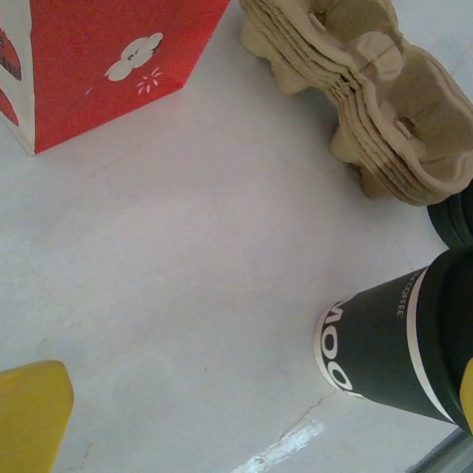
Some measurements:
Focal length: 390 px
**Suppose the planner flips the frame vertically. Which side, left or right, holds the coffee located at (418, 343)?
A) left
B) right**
B

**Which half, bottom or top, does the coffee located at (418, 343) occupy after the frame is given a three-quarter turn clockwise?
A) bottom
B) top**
B

